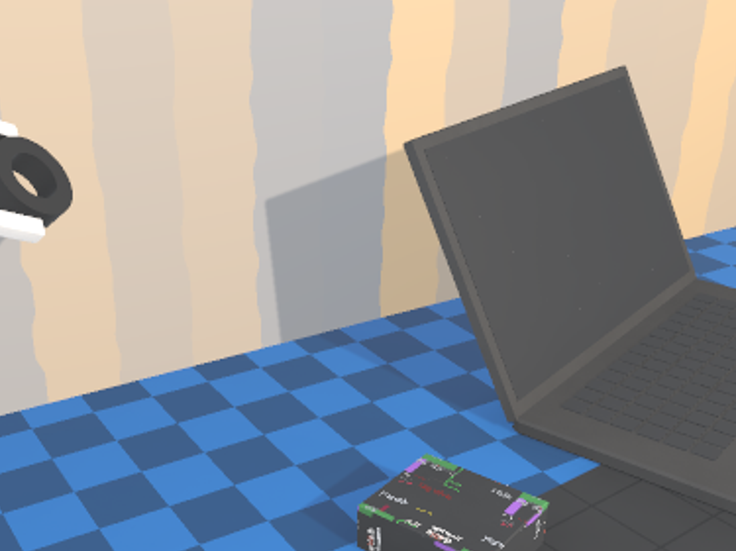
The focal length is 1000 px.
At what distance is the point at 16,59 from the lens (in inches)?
26.98

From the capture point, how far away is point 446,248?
68.7cm

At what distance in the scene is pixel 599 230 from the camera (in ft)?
2.72

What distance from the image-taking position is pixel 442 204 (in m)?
0.69

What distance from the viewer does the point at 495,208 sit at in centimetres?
73.0

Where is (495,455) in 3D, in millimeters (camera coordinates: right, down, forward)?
(86, 122, 670)

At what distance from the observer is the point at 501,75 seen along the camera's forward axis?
36.34 inches

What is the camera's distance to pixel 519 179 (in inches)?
29.95

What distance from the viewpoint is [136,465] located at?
64.8 cm

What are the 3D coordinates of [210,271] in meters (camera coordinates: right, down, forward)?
(-0.129, -0.003, 0.821)

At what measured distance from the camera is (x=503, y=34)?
909mm
